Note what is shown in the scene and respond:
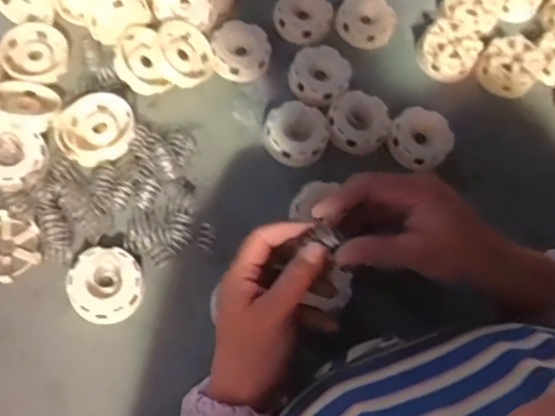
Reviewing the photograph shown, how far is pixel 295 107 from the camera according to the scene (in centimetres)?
56.8

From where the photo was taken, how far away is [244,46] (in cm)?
60.3

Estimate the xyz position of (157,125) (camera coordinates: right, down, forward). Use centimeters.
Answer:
(-12.7, -8.7, 56.8)

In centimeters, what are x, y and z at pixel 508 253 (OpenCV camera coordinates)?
(17.7, 3.5, 42.6)

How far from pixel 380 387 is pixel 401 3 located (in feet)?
1.56

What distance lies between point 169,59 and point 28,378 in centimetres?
33.9

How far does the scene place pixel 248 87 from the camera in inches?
23.19

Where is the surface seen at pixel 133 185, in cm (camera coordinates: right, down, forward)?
(-14.0, -2.2, 51.9)

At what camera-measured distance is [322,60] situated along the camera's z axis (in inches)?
23.71

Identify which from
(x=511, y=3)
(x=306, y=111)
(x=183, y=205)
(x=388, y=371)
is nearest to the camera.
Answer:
(x=388, y=371)

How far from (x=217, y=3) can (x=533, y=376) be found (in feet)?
1.54

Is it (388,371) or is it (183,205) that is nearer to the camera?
(388,371)

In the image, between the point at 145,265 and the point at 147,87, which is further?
the point at 147,87

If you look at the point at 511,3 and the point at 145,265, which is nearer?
the point at 145,265

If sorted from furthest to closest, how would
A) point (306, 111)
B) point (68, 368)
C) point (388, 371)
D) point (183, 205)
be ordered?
point (306, 111) → point (183, 205) → point (68, 368) → point (388, 371)

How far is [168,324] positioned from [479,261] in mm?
267

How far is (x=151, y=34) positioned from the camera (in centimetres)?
57.2

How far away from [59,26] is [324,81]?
0.29 metres

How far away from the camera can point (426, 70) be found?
631mm

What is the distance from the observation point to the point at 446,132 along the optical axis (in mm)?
582

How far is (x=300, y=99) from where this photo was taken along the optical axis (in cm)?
60.0

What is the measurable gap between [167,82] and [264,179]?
0.14 m

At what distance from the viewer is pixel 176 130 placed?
56.4 cm
